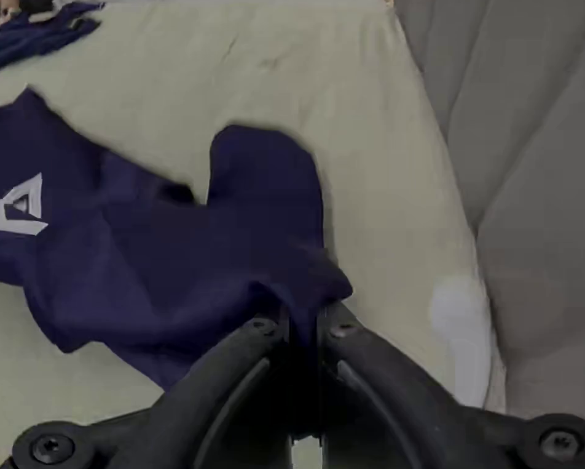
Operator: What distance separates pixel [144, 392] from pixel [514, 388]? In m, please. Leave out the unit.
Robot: 0.335
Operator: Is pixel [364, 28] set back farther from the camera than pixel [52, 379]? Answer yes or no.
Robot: Yes.
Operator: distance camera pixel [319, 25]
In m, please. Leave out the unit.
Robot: 0.623
